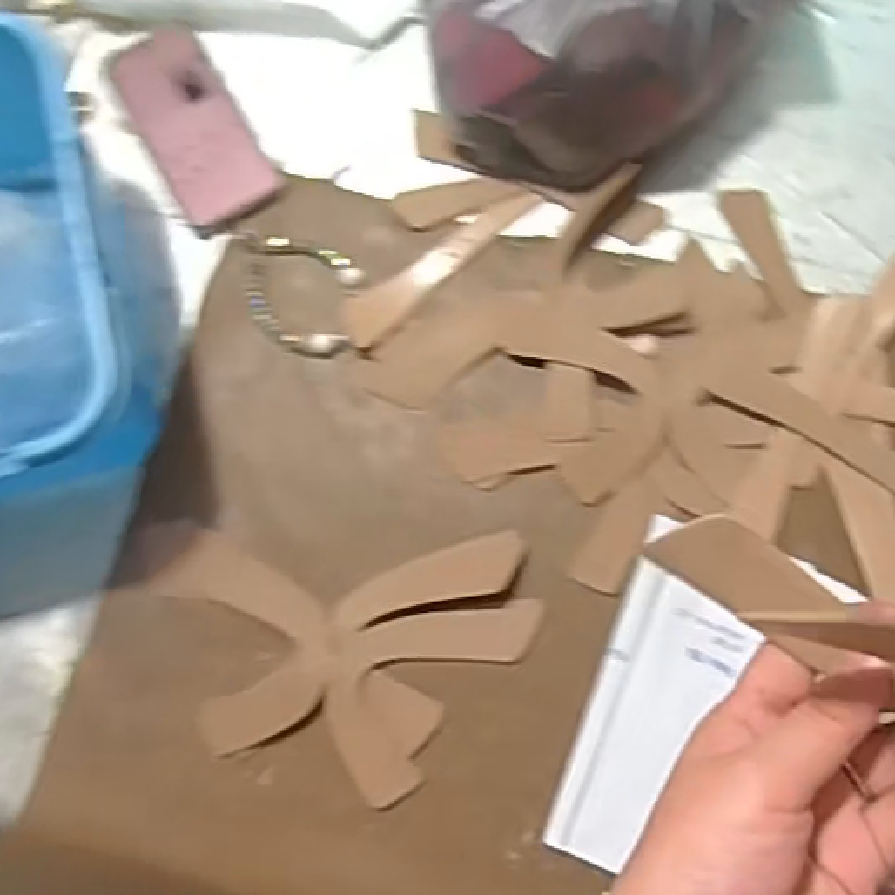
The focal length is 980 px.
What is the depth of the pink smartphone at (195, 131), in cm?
69.1
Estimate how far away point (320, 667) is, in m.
0.589
